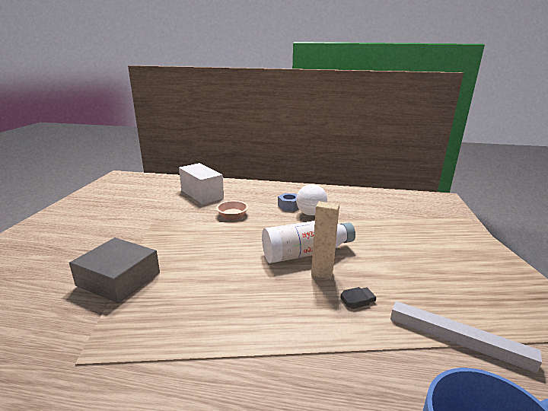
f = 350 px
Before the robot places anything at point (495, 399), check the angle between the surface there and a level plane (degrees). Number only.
89
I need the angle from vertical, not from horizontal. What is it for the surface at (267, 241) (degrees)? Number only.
2
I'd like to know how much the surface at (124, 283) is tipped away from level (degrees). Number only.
90
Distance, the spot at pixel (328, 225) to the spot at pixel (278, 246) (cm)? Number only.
8
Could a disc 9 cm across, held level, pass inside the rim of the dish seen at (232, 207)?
No
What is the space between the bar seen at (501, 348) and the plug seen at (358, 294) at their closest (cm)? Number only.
2
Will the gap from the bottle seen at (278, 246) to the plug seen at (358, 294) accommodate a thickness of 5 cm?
Yes
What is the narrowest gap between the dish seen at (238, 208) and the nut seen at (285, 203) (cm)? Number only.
6
